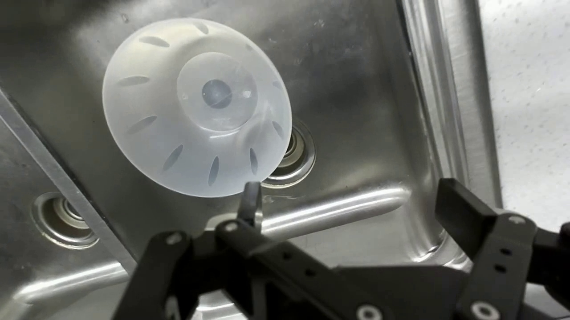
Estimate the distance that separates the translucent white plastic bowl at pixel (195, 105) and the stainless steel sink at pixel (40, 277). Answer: Estimated: 48.8 cm.
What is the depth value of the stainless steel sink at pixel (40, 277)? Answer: The stainless steel sink at pixel (40, 277) sits about 61.0 cm away.
